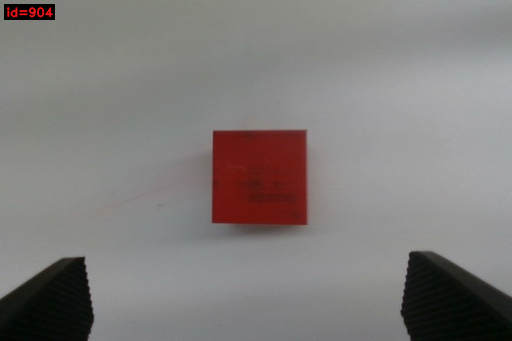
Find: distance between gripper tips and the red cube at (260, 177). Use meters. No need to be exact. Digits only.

0.12

